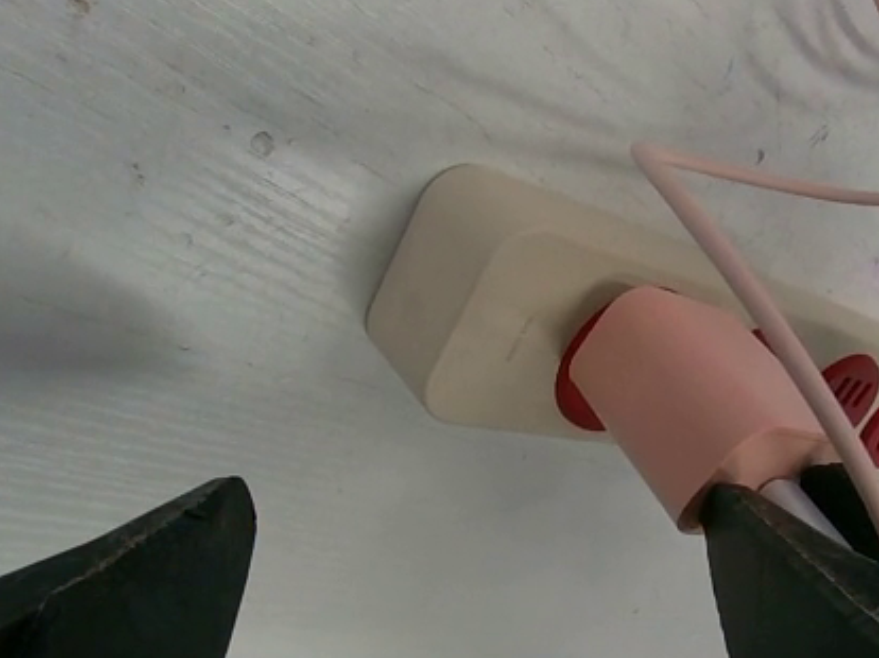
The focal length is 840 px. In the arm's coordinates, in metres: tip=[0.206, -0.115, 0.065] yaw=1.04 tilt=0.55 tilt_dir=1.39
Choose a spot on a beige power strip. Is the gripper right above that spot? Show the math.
Beige power strip: at (504, 266)
Going straight down, the gripper lands at: (379, 372)
Gap right in the picture ≈ 0.020 m
Gap up in the picture ≈ 0.031 m
Picture right, in the arm's axes = (cos(yaw), sin(yaw)) = (cos(1.04), sin(1.04)) = (0.506, 0.862)
Picture up, in the arm's axes = (-sin(yaw), cos(yaw)) = (-0.862, 0.506)
Move = gap right · picture right + gap up · picture up = 0.020 · (0.506, 0.862) + 0.031 · (-0.862, 0.506) = (-0.017, 0.033) m
Goal = tip + move = (0.206, -0.115) + (-0.017, 0.033) = (0.189, -0.082) m
Length of the move = √((-0.017)² + 0.033²) = 0.037 m
Lined up (within 0.02 m)? 0.037 ≥ 0.02, so no
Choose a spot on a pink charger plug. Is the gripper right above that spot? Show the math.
Pink charger plug: at (669, 368)
Going straight down, the gripper lands at: (379, 372)
Gap right in the picture ≈ 0.041 m
Gap up in the picture ≈ 0.016 m
Picture right, in the arm's axes = (cos(yaw), sin(yaw)) = (cos(1.04), sin(1.04)) = (0.506, 0.862)
Picture up, in the arm's axes = (-sin(yaw), cos(yaw)) = (-0.862, 0.506)
Move = gap right · picture right + gap up · picture up = 0.041 · (0.506, 0.862) + 0.016 · (-0.862, 0.506) = (0.007, 0.043) m
Goal = tip + move = (0.206, -0.115) + (0.007, 0.043) = (0.213, -0.072) m
Length of the move = √(0.007² + 0.043²) = 0.044 m
Lined up (within 0.02 m)? 0.044 ≥ 0.02, so no
